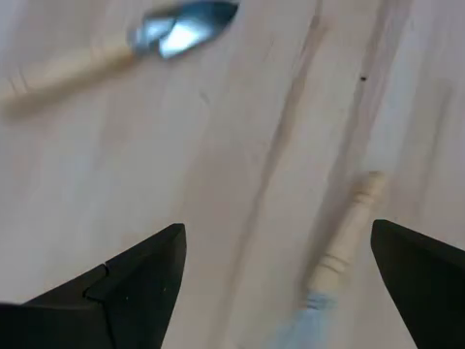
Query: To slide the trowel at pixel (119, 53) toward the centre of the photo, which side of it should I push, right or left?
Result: left
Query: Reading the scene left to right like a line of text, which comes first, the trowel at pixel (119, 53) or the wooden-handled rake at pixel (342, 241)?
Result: the trowel
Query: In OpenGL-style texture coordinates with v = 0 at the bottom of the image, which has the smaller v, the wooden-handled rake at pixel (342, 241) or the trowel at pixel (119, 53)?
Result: the wooden-handled rake
